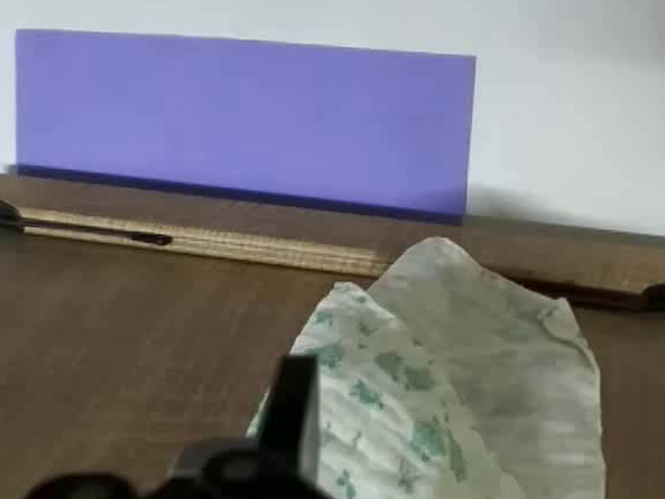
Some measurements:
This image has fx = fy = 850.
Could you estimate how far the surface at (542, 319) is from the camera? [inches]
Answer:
It's about 14.7 in away.
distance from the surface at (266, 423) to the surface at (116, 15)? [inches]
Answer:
Estimated: 15.5 in.
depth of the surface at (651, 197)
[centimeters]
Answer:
Its depth is about 43.0 cm.
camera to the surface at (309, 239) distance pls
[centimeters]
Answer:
Maybe 42.6 cm.
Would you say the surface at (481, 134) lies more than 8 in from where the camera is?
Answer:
yes
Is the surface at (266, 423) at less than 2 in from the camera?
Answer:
no
